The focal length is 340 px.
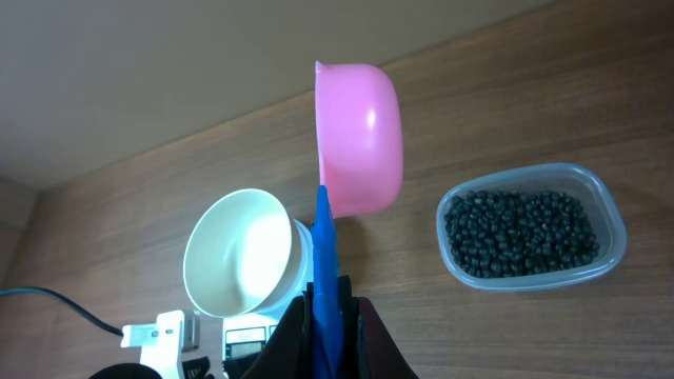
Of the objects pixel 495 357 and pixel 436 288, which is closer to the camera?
pixel 495 357

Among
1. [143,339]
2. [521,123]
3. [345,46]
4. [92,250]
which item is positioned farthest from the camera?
[92,250]

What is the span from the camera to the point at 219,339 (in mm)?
508

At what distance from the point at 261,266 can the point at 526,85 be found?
0.451 meters

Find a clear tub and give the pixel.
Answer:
(617,227)

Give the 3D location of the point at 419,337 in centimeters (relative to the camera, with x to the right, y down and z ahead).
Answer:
(10.1, 17.5, 40.0)

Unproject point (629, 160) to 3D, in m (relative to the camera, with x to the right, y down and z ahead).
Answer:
(0.338, -0.032, 0.386)

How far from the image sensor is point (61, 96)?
0.627 m

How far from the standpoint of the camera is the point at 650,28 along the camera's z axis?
43.6 cm

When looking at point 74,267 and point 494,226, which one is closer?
point 494,226

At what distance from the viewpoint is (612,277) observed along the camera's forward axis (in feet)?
1.146

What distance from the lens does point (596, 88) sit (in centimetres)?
43.3

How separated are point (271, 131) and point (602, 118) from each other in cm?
50.5

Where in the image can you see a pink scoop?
(359, 137)

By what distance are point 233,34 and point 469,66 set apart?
0.370 meters

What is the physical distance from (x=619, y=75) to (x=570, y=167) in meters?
0.200

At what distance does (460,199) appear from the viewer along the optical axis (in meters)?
0.375

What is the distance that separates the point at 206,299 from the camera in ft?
1.450

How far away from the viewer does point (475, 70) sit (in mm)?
517
